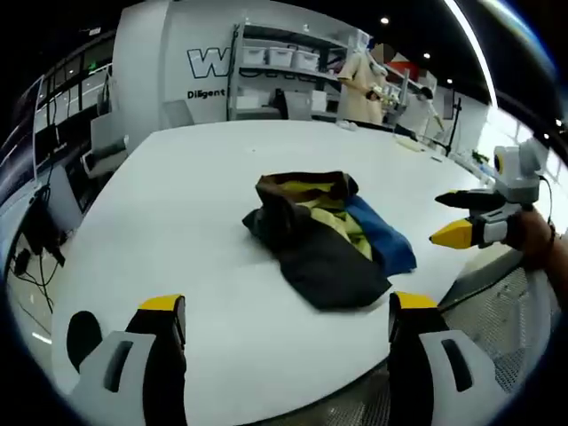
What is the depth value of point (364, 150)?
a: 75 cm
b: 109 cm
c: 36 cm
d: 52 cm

a

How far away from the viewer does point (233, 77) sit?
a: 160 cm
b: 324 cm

a

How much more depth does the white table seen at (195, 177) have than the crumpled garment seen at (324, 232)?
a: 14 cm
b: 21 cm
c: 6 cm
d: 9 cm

a

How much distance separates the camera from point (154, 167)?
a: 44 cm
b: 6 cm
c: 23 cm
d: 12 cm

a

